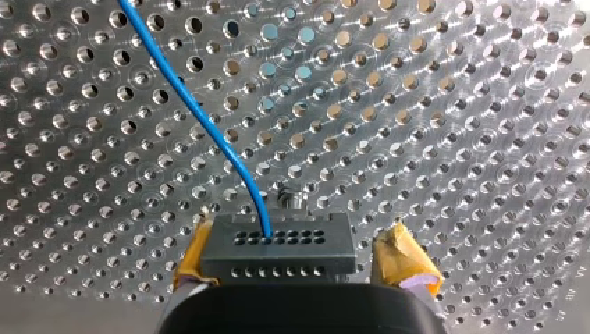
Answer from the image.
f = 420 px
Tell me how far it is between the surface at 68,228 and the surface at 515,308. [centimetres] No need to be exact. Write numbers in words.
Thirty-two centimetres.
Give me the range from the camera to the surface at 311,205. [centimetres] No need to be exact. Write numbers in words.
Twenty-seven centimetres.
Which is nearer to us in this shot, the surface at 416,78 or the surface at 515,308?
The surface at 416,78.
